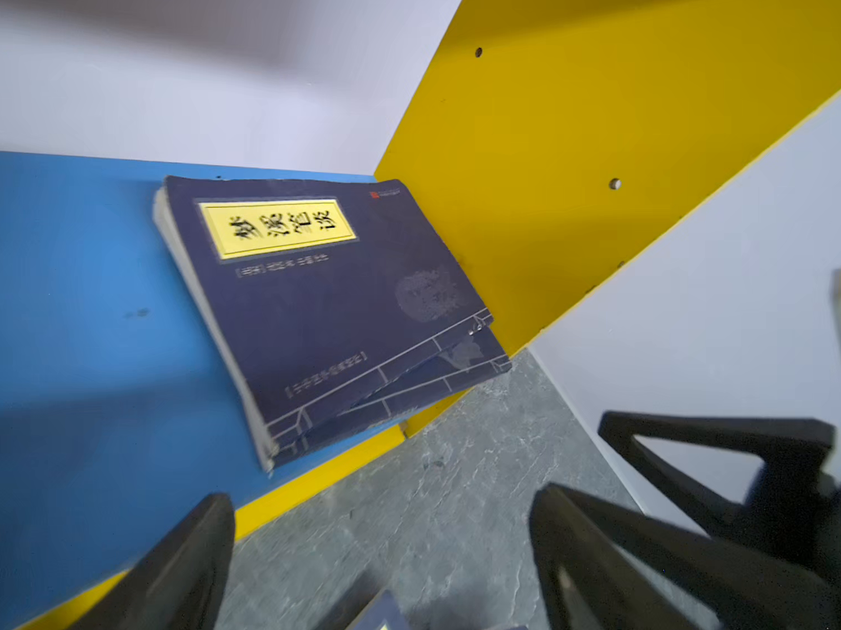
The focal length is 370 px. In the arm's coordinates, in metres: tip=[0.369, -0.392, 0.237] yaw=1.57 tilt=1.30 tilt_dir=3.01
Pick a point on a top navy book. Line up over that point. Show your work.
Top navy book: at (336, 287)
Where the gripper would land: (281, 581)
Error right in the picture ≈ -0.001 m
Error up in the picture ≈ 0.125 m
Picture right, in the arm's axes = (cos(yaw), sin(yaw)) = (cos(1.57), sin(1.57)) = (0.001, 1.000)
Picture up, in the arm's axes = (-sin(yaw), cos(yaw)) = (-1.000, 0.001)
Move = error right × picture right + error up × picture up = -0.001 × (0.001, 1.000) + 0.125 × (-1.000, 0.001) = (-0.125, -0.001) m
Goal = tip + move = (0.369, -0.392) + (-0.125, -0.001) = (0.244, -0.393) m
Length of the move = √((-0.125)² + (-0.001)²) = 0.125 m
Lined up already (within 0.02 m)? 0.125 ≥ 0.02, so no
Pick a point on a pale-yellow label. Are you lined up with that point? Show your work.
Pale-yellow label: at (259, 227)
Where the gripper would land: (281, 581)
Error right in the picture ≈ -0.051 m
Error up in the picture ≈ 0.140 m
Picture right, in the arm's axes = (cos(yaw), sin(yaw)) = (cos(1.57), sin(1.57)) = (0.001, 1.000)
Picture up, in the arm's axes = (-sin(yaw), cos(yaw)) = (-1.000, 0.001)
Move = error right × picture right + error up × picture up = -0.051 × (0.001, 1.000) + 0.140 × (-1.000, 0.001) = (-0.140, -0.051) m
Goal = tip + move = (0.369, -0.392) + (-0.140, -0.051) = (0.229, -0.443) m
Length of the move = √((-0.140)² + (-0.051)²) = 0.149 m
Lined up (within 0.02 m)? 0.149 ≥ 0.02, so no
